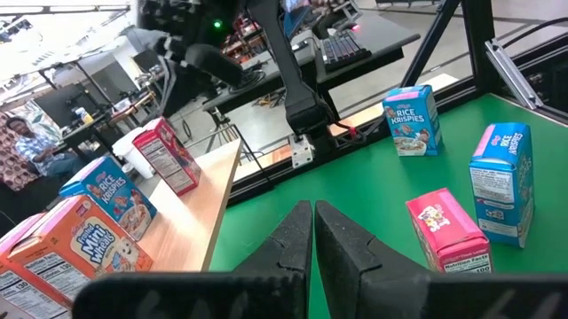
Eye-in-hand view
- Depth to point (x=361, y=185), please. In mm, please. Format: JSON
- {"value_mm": 538}
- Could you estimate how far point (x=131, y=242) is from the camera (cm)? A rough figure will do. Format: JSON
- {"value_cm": 35}
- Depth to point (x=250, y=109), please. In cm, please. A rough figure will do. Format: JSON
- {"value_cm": 422}
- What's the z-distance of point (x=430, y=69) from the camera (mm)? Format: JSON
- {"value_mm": 2786}
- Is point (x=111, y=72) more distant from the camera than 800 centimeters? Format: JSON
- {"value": false}
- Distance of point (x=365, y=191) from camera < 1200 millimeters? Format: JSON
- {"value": true}
